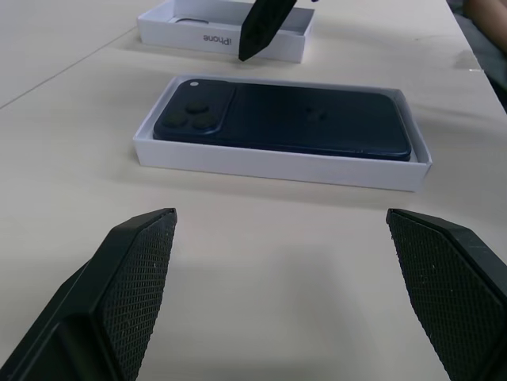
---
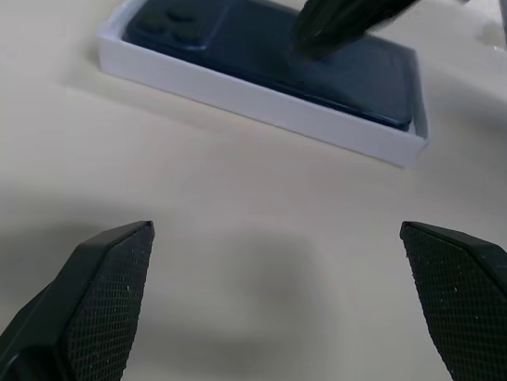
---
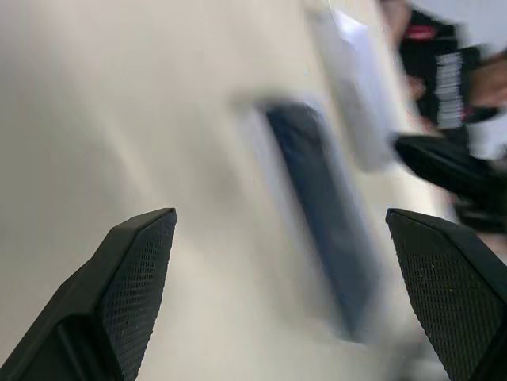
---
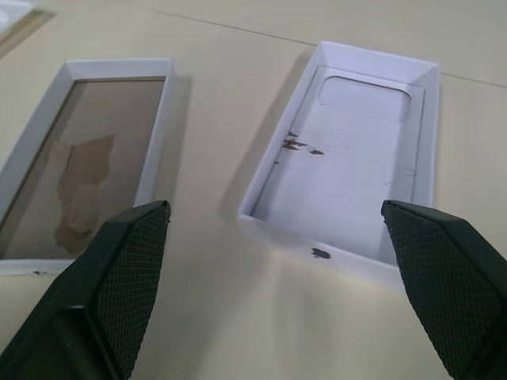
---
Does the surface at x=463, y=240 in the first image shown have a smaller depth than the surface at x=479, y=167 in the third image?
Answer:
yes
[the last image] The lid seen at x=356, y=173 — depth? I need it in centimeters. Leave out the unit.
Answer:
20.2
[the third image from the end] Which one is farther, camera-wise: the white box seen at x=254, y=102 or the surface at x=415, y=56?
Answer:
surface at x=415, y=56
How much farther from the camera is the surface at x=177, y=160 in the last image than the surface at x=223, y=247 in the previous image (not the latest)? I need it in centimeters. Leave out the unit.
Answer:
5.3
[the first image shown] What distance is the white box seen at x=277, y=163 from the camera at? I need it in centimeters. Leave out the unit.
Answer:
18.0
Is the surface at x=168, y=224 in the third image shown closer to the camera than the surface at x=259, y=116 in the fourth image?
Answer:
yes
